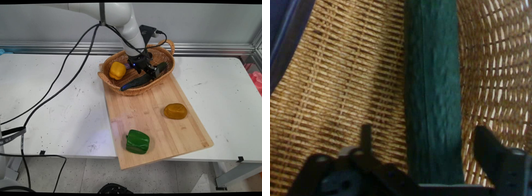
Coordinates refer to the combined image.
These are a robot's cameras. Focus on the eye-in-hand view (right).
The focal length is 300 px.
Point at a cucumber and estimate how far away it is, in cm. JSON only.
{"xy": [432, 73], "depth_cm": 19.7}
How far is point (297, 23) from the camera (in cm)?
21.6
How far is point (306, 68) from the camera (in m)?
0.237
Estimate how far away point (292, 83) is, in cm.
23.4
